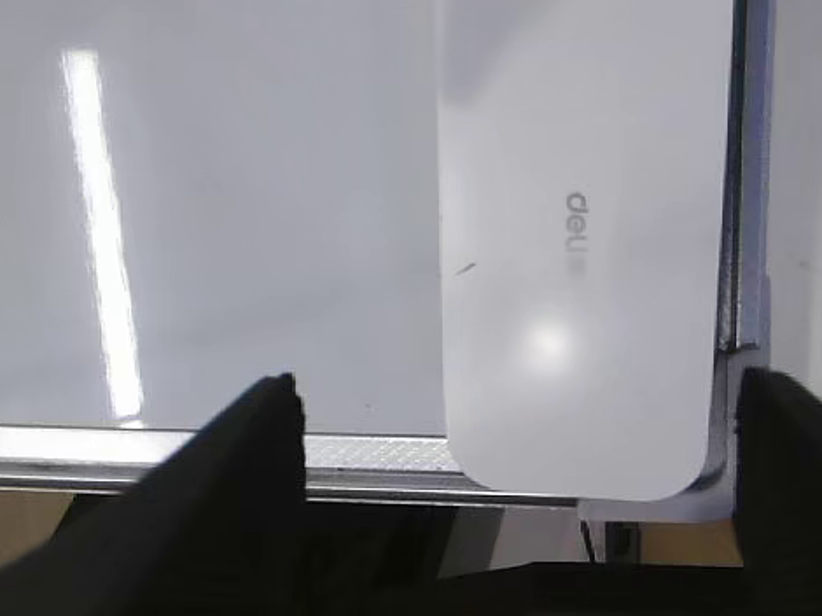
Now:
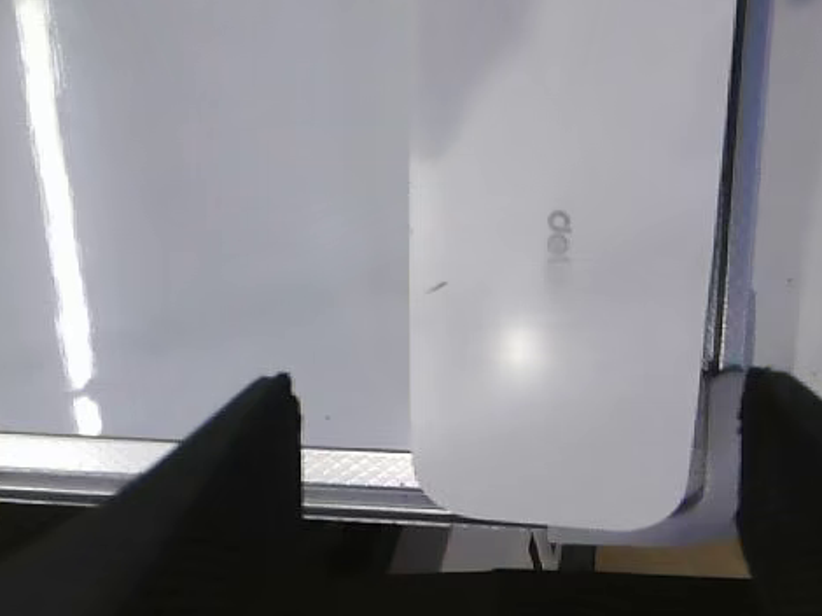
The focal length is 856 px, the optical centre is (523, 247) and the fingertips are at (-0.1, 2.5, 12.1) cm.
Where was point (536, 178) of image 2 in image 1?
[553, 164]
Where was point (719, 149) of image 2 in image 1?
[724, 138]
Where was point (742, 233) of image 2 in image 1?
[753, 217]
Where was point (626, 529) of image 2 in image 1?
[650, 499]
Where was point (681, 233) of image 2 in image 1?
[690, 210]
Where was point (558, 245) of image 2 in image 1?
[576, 225]
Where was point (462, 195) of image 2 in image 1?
[486, 182]
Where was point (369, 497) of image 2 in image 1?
[409, 481]
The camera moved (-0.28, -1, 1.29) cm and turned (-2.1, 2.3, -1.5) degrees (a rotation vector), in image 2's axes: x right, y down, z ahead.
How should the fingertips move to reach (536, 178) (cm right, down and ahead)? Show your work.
Same point in image 1: (553, 164)
Lens distortion: small
Corrected for the turn = (553, 164) rotated by (2.1, -2.3, 1.5) degrees = (521, 133)
Disparity in y = 133 − 178 = -45 px
Pixels from centre = 133 − 247 = -114 px
Depth = (focal length × move down − pixels from centre × move ahead) ÷ disparity = (856 × (-1) − (-114) × 1.29) ÷ (-45) = (-856 − (-147.06)) ÷ (-45) = -708.94 ÷ (-45) = 15.8 cm
Right of the camera = (x − centre x) × depth ÷ focal length = (536 − 523) × 15.8 ÷ 856 = 0.2 cm
Down from the camera = (y − centre y) × depth ÷ focal length = (178 − 247) × 15.8 ÷ 856 = -1.3 cm
Offset = (right, down, depth) − fingertips = (0.2, -1.3, 15.8) − (-0.1, 2.5, 12.1) = (0.3, -3.8, 3.7) cm
Would closing now pinch that exact spot? no
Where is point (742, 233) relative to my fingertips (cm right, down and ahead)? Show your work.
Same point in image 1: (753, 217)
Lens distortion: small
Corrected for the turn = (753, 217) rotated by (2.1, -2.3, 1.5) degrees = (718, 192)
Disparity in y = 192 − 233 = -41 px
Pixels from centre = 192 − 247 = -55 px
Depth = (focal length × move down − pixels from centre × move ahead) ÷ disparity = (856 × (-1) − (-55) × 1.29) ÷ (-41) = (-856 − (-70.95)) ÷ (-41) = -785.05 ÷ (-41) = 19.1 cm
Right of the camera = (x − centre x) × depth ÷ focal length = (742 − 523) × 19.1 ÷ 856 = 4.9 cm
Down from the camera = (y − centre y) × depth ÷ focal length = (233 − 247) × 19.1 ÷ 856 = -0.3 cm
Offset = (right, down, depth) − fingertips = (4.9, -0.3, 19.1) − (-0.1, 2.5, 12.1) = (5.0, -2.8, 7.0) cm
Would closing now pinch that exact spot? no
